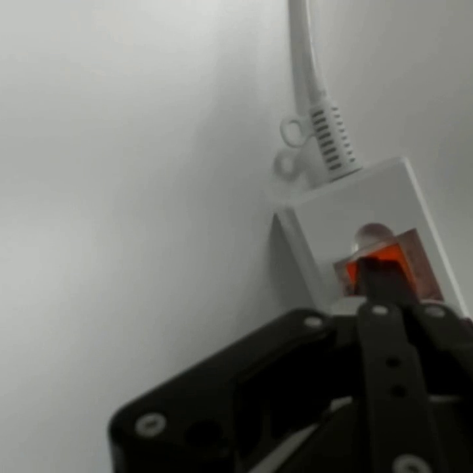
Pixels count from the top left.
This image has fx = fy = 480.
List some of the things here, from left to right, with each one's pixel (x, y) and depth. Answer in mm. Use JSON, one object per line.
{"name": "white cable", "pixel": [324, 121], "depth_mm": 194}
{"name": "white power strip", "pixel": [382, 206], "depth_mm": 174}

